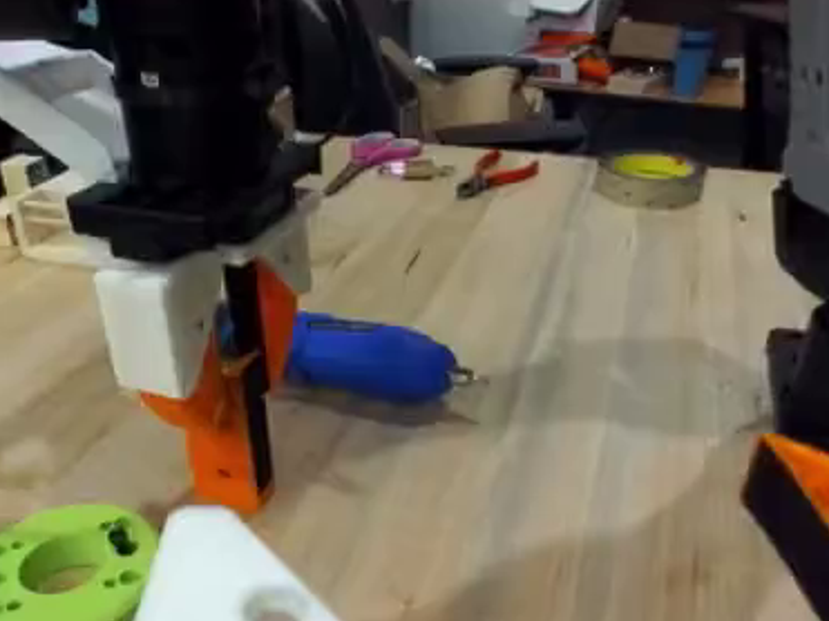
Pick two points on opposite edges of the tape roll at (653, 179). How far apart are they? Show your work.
Physical size ≈ 9.9 cm
Opposite edges: (597, 180), (702, 180)
Size in the image = 702 − 597 = 105 px
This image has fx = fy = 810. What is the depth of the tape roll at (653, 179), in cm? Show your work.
Distance = focal length × physical size ÷ size in the image = 810 × 9.9 ÷ 105 = 76.4 cm
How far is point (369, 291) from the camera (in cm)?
64.9
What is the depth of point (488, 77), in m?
1.487
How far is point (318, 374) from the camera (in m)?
0.508
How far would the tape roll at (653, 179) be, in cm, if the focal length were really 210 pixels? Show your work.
Distance = focal length × physical size ÷ size in the image = 210 × 9.9 ÷ 105 = 19.8 cm
